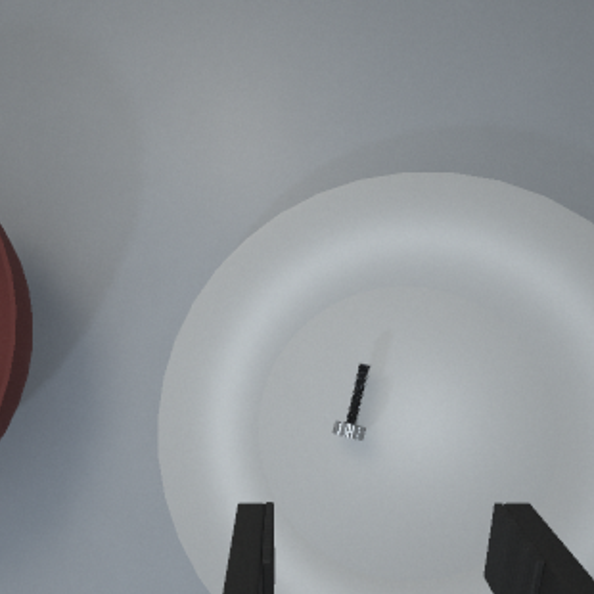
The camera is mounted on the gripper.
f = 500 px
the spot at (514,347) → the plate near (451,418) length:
4.1 centimeters.
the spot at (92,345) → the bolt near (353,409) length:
15.3 centimeters.
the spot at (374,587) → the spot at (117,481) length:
14.4 centimeters.
